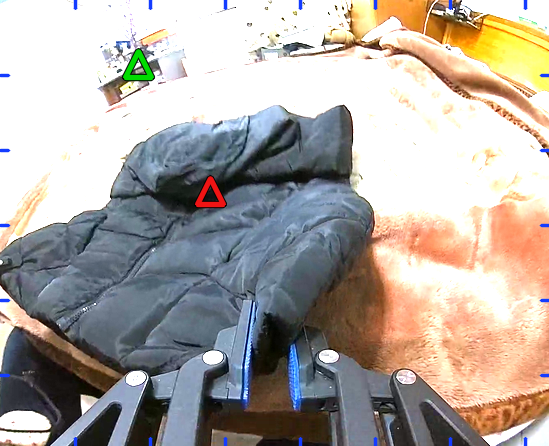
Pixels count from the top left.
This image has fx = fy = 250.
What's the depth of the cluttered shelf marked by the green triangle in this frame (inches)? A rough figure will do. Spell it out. sixty inches
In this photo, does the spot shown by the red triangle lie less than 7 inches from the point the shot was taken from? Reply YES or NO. NO
